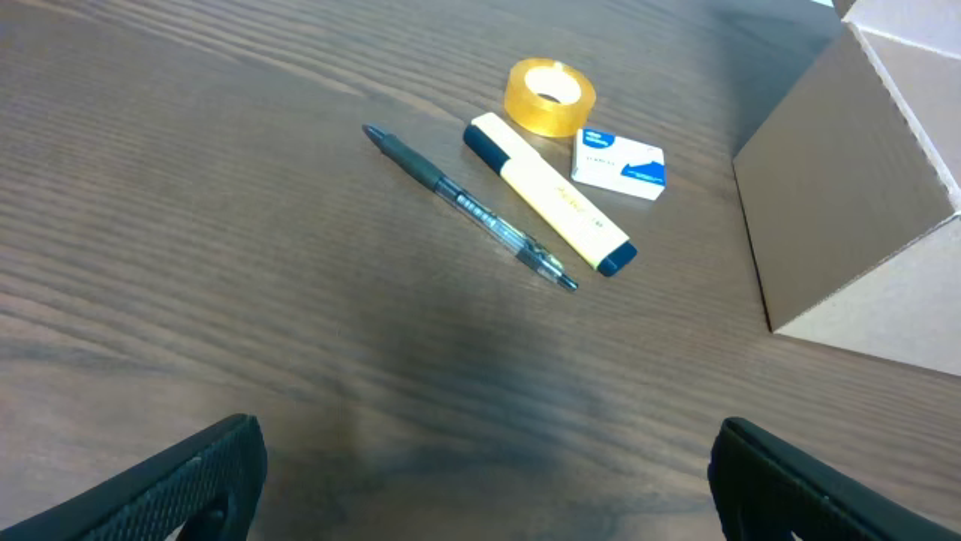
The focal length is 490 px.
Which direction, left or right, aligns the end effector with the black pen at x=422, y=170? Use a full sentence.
Horizontally, the black pen is offset from the gripper to the left.
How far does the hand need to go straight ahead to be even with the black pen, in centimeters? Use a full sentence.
Looking down the gripper's axis, the fingertips are behind the black pen by 18 centimetres.
